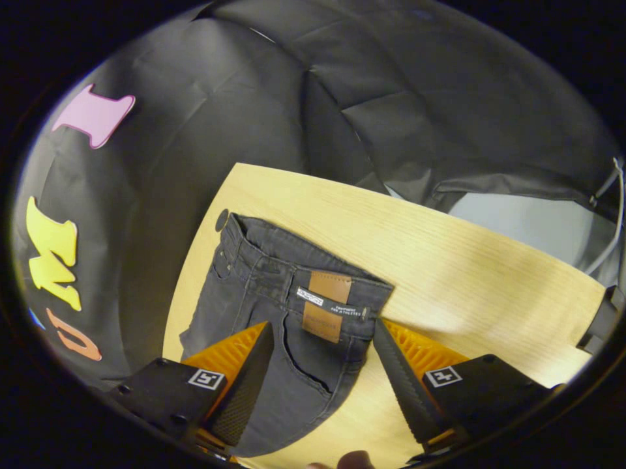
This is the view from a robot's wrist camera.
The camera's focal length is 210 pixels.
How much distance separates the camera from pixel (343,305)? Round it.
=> roughly 16 centimeters
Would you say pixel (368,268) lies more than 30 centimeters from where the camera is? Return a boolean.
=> false
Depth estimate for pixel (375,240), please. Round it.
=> roughly 18 centimeters
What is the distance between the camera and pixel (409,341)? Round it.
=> roughly 10 centimeters
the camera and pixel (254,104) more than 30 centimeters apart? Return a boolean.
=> true
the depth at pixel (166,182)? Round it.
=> roughly 42 centimeters
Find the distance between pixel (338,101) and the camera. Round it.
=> roughly 55 centimeters
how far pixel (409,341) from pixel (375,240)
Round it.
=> roughly 11 centimeters
